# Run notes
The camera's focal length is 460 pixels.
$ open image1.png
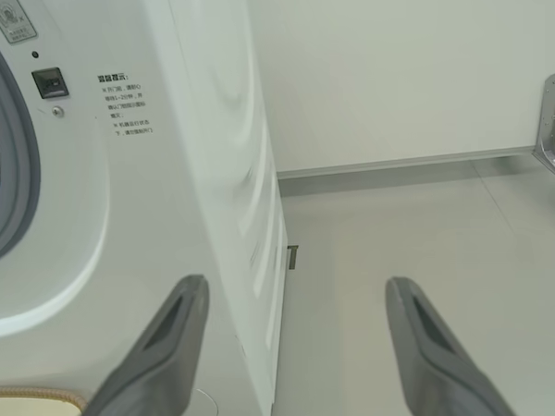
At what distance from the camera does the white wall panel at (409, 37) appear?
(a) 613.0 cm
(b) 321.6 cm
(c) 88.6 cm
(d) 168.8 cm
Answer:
c
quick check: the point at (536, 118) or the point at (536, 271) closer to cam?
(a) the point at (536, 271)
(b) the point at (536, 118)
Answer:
a
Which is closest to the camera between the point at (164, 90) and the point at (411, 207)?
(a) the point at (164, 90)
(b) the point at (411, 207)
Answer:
a
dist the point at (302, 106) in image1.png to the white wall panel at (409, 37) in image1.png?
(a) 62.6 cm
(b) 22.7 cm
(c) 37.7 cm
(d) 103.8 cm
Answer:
b
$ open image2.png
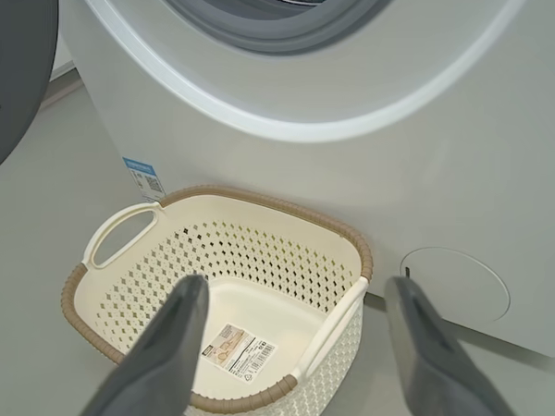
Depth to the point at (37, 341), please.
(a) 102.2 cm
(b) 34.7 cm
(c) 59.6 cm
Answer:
c
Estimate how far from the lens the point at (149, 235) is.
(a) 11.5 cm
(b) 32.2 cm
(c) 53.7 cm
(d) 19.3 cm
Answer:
c
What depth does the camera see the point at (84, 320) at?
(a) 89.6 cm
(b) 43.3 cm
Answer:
b
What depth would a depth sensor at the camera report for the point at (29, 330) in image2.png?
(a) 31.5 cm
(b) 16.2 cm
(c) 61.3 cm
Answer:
c
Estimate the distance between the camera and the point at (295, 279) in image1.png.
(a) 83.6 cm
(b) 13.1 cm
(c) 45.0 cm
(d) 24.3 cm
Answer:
a
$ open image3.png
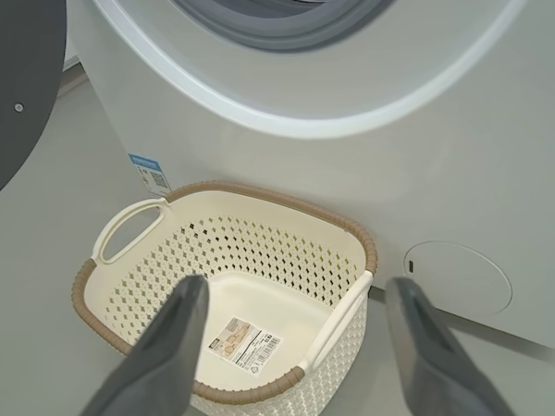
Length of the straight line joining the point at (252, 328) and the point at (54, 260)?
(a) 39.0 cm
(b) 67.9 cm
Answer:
a
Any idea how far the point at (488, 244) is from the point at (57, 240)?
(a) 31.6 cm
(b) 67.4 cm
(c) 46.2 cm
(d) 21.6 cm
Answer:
b
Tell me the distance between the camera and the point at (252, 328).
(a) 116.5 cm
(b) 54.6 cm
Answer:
b
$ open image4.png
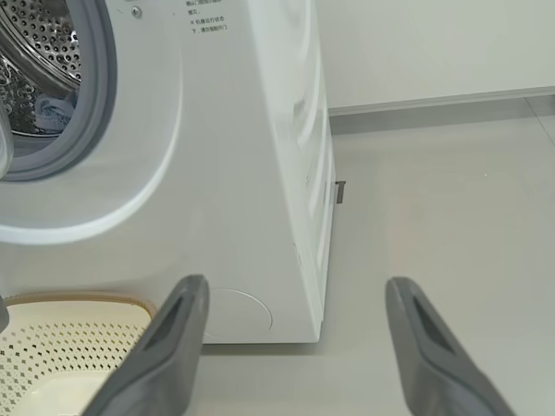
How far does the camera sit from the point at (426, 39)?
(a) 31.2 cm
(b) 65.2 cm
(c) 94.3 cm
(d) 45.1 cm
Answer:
c
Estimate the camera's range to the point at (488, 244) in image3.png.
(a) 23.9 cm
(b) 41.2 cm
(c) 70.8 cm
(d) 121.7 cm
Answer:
b
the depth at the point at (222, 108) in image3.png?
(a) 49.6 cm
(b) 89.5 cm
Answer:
a
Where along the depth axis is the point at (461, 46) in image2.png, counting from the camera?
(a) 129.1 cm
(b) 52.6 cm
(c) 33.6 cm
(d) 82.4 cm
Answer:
c
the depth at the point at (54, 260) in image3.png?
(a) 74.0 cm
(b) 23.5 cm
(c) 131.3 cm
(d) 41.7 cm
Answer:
a
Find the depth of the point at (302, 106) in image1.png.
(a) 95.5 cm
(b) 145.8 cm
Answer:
a
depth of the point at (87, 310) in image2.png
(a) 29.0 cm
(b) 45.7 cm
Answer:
b
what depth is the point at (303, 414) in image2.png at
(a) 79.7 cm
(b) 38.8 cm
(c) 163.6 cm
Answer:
b
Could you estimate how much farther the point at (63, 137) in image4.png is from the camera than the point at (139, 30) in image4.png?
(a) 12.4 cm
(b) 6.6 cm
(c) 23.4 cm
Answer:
b
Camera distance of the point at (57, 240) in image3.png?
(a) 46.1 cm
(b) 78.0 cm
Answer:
b
